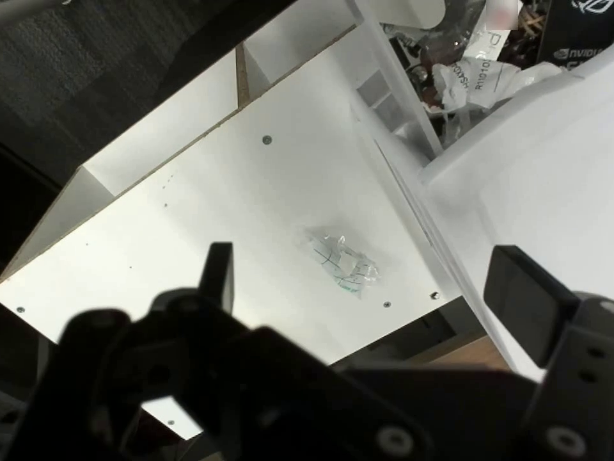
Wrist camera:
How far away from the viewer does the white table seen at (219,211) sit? ~0.416 m
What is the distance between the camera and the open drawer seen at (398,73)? ~0.235 m
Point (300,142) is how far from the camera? ~0.394 m
